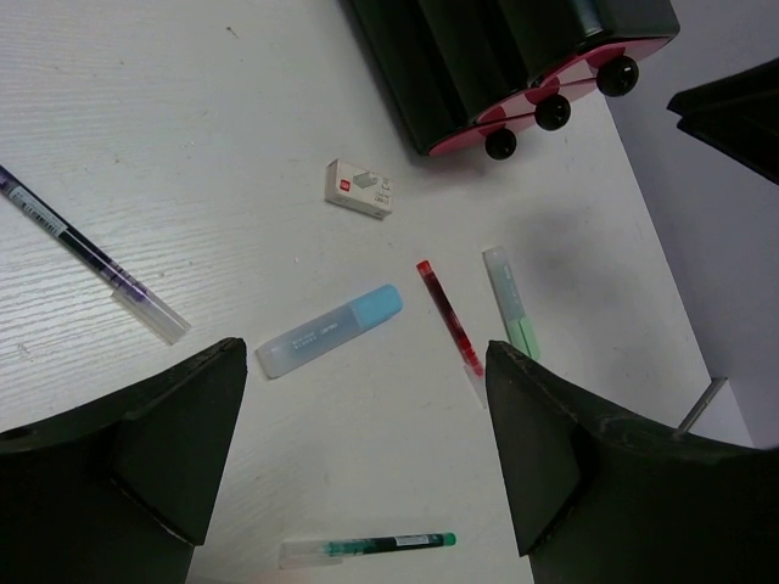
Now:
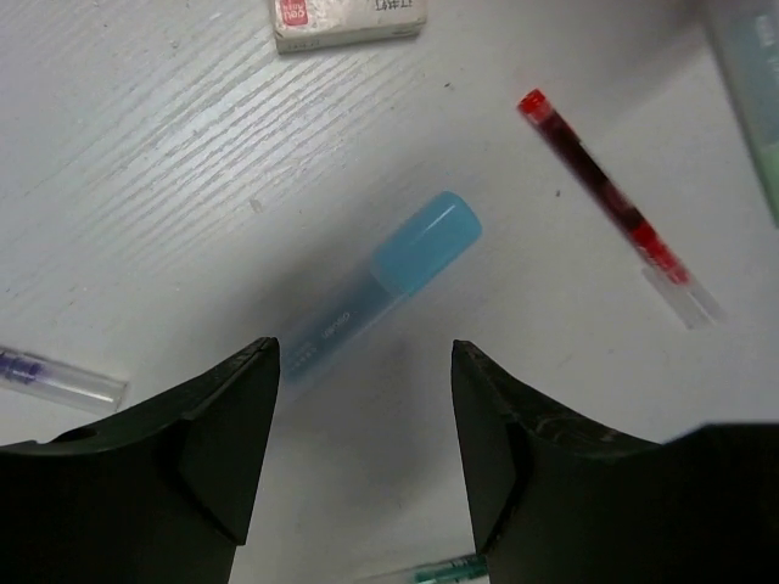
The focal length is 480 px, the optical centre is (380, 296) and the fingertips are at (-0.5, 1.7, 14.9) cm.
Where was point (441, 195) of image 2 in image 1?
[386, 285]
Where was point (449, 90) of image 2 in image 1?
[390, 247]
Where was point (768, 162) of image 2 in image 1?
[510, 329]
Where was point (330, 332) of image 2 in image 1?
[325, 331]
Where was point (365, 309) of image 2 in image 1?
[345, 326]
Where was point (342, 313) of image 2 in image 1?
[333, 322]
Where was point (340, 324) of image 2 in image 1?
[331, 328]
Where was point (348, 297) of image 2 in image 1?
[338, 315]
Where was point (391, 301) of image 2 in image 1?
[357, 327]
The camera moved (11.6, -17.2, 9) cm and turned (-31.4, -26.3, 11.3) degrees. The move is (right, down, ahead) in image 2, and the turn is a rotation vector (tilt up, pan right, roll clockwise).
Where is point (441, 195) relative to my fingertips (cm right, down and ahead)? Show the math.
Match in image 1: (386, 285)
Lens distortion: small
Corrected for the turn = (386, 285) rotated by (31.4, 26.3, -11.3) degrees = (621, -69)
Disparity in y = -69 − 195 = -264 px
Pixels from centre = -69 − 296 = -365 px
Depth = (focal length × move down − pixels from centre × move ahead) / disparity = (480 × (-17.2) − (-365) × 9) / (-264) = (-8256 − (-3285)) / (-264) = -4971 / (-264) = 18.8 cm
Right of the camera = (x − centre x) × depth / focal length = (441 − 380) × 18.8 / 480 = 2.4 cm
Down from the camera = (y − centre y) × depth / focal length = (195 − 296) × 18.8 / 480 = -4.0 cm
From the fingertips = (right, down, depth) − fingertips = (2.4, -4.0, 18.8) − (-0.5, 1.7, 14.9) = (2.9, -5.7, 3.9) cm
Would closing now pinch that exact spot? no
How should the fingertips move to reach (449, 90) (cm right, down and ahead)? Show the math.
Match in image 1: (390, 247)
Lens distortion: small
Corrected for the turn = (390, 247) rotated by (31.4, 26.3, -11.3) degrees = (623, -136)
Disparity in y = -136 − 90 = -226 px
Pixels from centre = -136 − 296 = -432 px
Depth = (focal length × move down − pixels from centre × move ahead) / disparity = (480 × (-17.2) − (-432) × 9) / (-226) = (-8256 − (-3888)) / (-226) = -4368 / (-226) = 19.3 cm
Right of the camera = (x − centre x) × depth / focal length = (449 − 380) × 19.3 / 480 = 2.8 cm
Down from the camera = (y − centre y) × depth / focal length = (90 − 296) × 19.3 / 480 = -8.3 cm
From the fingertips = (right, down, depth) − fingertips = (2.8, -8.3, 19.3) − (-0.5, 1.7, 14.9) = (3.3, -10.0, 4.4) cm
Would closing now pinch that exact spot? no
